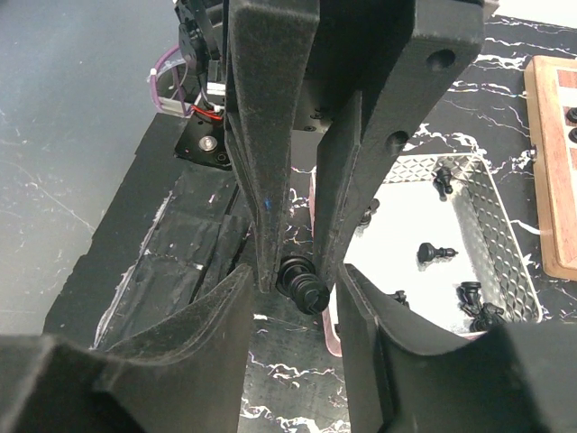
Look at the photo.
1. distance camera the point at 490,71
50.0 cm
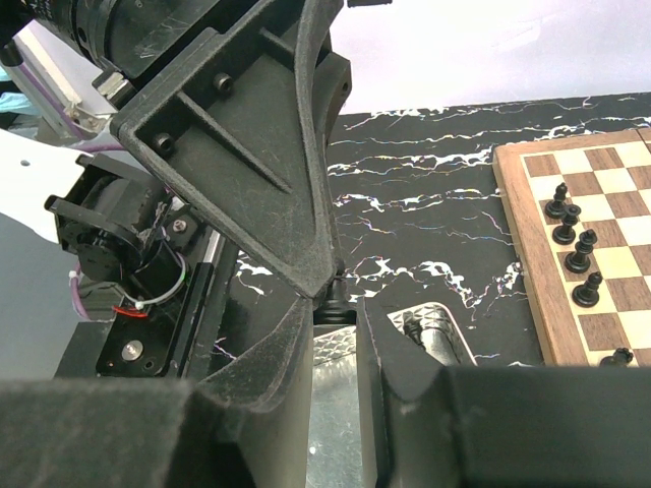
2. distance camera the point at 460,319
38.1 cm
